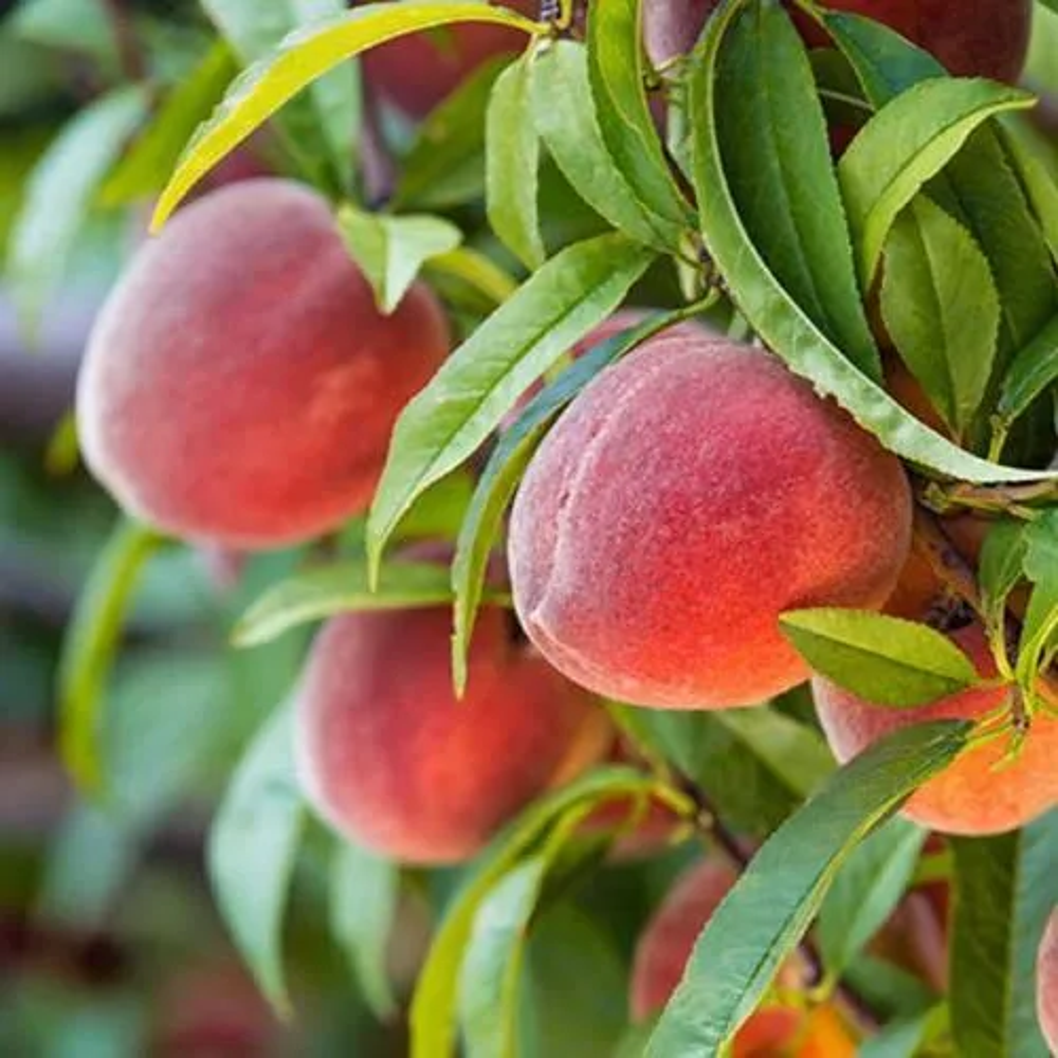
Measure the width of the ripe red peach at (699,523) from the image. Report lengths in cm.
Roughly 7.0 cm.
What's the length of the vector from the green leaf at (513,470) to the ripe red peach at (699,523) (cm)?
They're about 5.4 cm apart.
